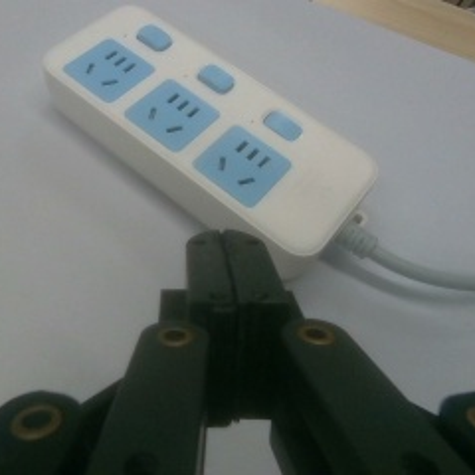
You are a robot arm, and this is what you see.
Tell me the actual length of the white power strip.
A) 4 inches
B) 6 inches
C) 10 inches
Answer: B) 6 inches
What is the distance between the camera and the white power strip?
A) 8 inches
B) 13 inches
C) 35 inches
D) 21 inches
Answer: A) 8 inches
